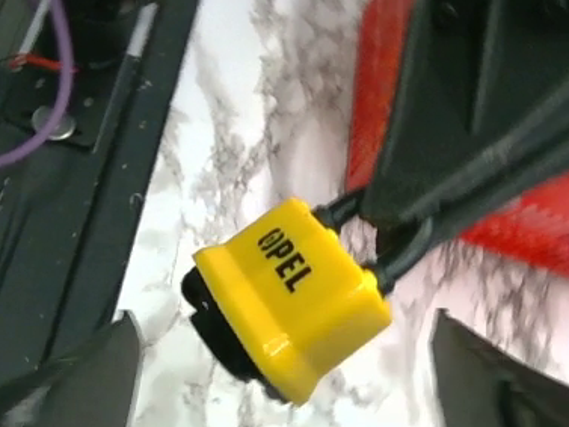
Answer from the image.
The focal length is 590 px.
* **camera proximity the spot at pixel column 308, row 190 vs the spot at pixel column 415, row 124:** The spot at pixel column 415, row 124
* **closer: the spot at pixel column 340, row 405 or the spot at pixel column 532, row 270:** The spot at pixel column 340, row 405
* **more distant: the spot at pixel column 444, row 373 or the spot at pixel column 346, row 71:** The spot at pixel column 346, row 71
* **Euclidean the spot at pixel column 308, row 190–the spot at pixel column 532, row 270:** 0.269 meters
* **the spot at pixel column 415, row 124 → the spot at pixel column 340, row 405 length:** 0.354 meters
